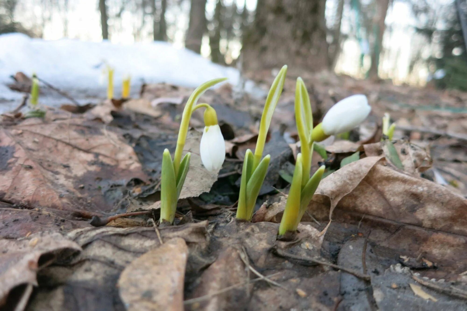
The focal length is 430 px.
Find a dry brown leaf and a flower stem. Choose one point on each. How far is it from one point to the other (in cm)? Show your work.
Dry brown leaf: pixel (342, 182), depth ≈ 25.6 cm
Flower stem: pixel (188, 117), depth ≈ 23.3 cm
Gap across the image ≈ 9.7 cm
Depth gap = 25.6 - 23.3 = 2.3 cm
Distance = √(gap across the image² + depth gap²) = √(9.7² + 2.3²) = 10.0 cm
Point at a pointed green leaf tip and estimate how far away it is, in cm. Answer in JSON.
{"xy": [269, 112], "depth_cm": 23.7}
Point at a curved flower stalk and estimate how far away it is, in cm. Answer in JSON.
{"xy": [254, 160], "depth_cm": 23.9}
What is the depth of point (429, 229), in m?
0.241
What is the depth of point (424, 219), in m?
0.243
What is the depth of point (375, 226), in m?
0.250
